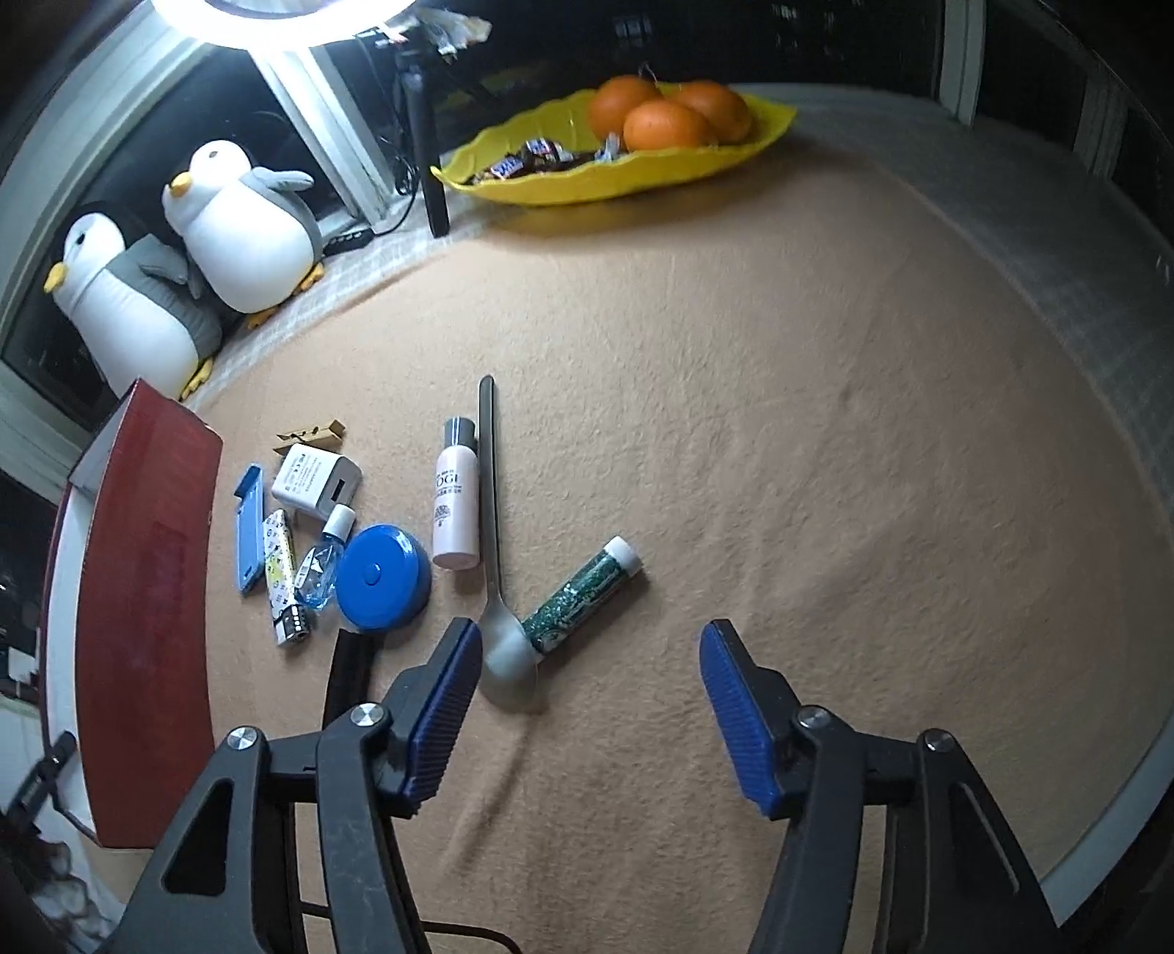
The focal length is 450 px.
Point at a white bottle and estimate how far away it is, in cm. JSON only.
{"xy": [456, 505], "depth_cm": 18.8}
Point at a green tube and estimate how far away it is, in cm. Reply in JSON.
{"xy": [587, 591], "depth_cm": 16.9}
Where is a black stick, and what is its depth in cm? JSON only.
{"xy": [350, 672], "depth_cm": 17.6}
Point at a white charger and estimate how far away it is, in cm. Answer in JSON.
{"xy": [316, 483], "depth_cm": 20.8}
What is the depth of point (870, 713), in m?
0.14
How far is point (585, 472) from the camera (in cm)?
20.4
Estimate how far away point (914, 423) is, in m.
0.18
